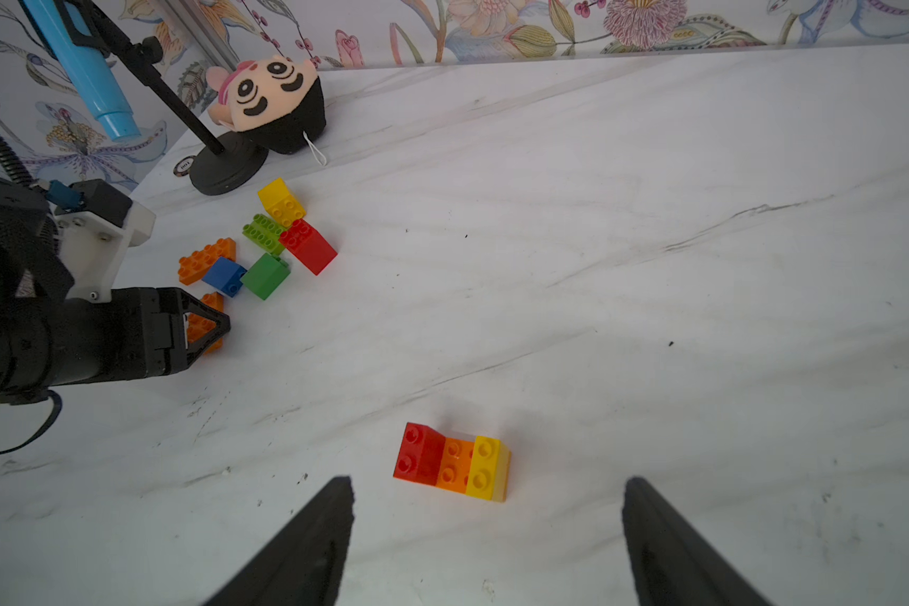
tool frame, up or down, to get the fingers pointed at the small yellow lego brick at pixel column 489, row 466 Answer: Down
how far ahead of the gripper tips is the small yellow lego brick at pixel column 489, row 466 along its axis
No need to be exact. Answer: Roughly 3 inches
